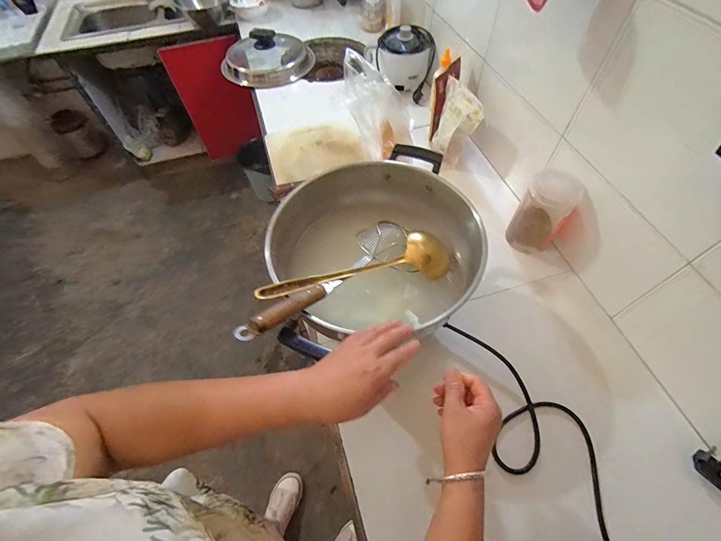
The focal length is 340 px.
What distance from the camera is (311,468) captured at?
1236 millimetres

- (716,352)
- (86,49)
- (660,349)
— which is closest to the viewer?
(716,352)

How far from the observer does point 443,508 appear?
1.128 feet

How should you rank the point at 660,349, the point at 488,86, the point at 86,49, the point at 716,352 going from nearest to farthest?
the point at 716,352, the point at 660,349, the point at 488,86, the point at 86,49

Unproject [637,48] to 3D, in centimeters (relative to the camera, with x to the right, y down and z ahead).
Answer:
(43.4, -34.8, 53.1)

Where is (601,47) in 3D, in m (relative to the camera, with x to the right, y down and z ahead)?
(0.402, -0.372, 0.565)

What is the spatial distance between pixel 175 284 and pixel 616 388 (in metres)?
1.76

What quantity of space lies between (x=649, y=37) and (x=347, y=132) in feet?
2.35

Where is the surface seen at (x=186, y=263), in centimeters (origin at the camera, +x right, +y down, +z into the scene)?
(-92.2, -3.8, 179.2)

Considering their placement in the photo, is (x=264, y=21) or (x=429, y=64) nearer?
(x=429, y=64)

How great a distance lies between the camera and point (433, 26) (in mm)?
1061

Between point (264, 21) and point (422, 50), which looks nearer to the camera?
point (422, 50)

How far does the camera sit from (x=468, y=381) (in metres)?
0.41

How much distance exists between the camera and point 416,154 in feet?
2.20

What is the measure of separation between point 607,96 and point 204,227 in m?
1.85

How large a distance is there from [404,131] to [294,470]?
1.23 metres

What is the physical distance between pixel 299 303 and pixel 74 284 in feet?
5.99

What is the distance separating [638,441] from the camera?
2.085 ft

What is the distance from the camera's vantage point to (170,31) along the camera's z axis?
147.8 centimetres

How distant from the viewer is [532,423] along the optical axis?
59.2 cm

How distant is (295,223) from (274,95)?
78.4 centimetres

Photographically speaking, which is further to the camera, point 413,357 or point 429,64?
point 429,64

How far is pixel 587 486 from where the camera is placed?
1.750 ft
